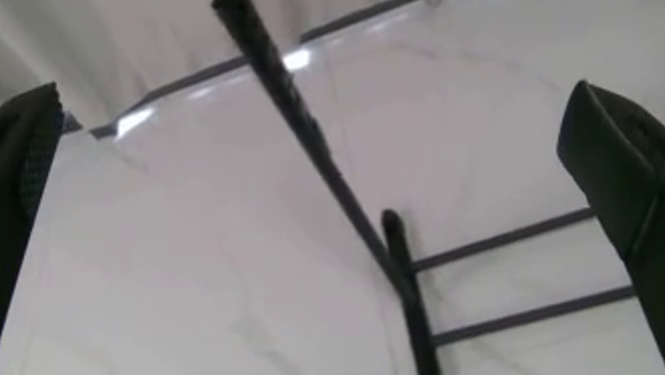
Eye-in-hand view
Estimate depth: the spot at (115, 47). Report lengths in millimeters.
The camera is 1578 millimeters from the spot at (115, 47).
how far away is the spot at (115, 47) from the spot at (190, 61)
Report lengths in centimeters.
My estimate is 19 centimeters.
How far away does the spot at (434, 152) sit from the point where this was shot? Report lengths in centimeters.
Roughly 135 centimeters.
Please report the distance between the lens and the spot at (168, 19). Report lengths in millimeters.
Its depth is about 1535 millimeters.
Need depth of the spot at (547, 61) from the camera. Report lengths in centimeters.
About 140 centimeters from the camera.
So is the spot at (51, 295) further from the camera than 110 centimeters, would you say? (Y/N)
Y
